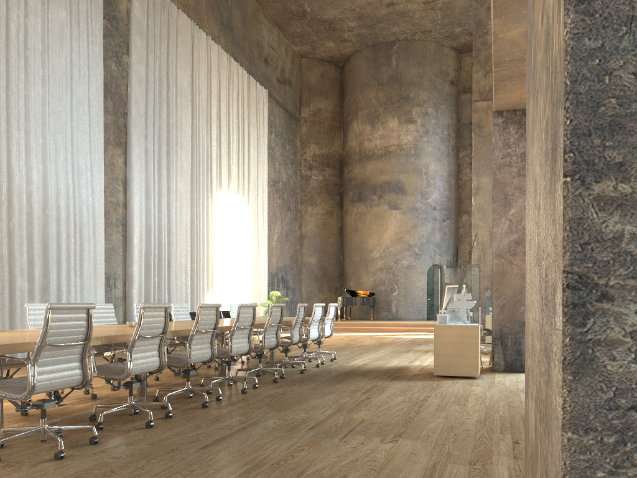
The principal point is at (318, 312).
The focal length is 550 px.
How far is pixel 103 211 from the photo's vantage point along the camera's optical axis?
11551 mm

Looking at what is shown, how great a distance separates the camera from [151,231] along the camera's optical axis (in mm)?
13002

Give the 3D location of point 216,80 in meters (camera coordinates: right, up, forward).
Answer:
(-3.00, 6.84, 16.10)

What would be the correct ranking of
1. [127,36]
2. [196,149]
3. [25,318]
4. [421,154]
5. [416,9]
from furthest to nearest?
[421,154] > [416,9] > [196,149] > [127,36] > [25,318]

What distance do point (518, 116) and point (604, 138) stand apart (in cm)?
809

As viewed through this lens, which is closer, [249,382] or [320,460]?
[320,460]

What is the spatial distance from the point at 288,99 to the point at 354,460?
20895 millimetres

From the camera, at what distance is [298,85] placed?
76.1 ft

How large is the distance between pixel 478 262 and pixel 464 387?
8923 mm

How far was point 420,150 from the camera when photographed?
72.0 ft

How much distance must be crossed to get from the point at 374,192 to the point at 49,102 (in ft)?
46.9

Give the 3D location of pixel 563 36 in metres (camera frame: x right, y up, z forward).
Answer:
(0.35, 0.40, 0.78)

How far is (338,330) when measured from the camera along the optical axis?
20258 mm

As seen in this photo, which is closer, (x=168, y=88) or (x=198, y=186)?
(x=168, y=88)

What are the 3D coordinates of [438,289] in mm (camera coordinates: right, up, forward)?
(8151, 1581, 37210)

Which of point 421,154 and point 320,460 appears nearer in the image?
point 320,460

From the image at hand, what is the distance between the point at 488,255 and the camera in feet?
48.5

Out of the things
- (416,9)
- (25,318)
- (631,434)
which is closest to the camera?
(631,434)

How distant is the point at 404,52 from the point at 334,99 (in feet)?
12.0

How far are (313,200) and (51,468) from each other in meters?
21.1

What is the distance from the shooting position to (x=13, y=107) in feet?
30.7

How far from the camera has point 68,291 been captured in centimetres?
1057

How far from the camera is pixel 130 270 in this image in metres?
12.4
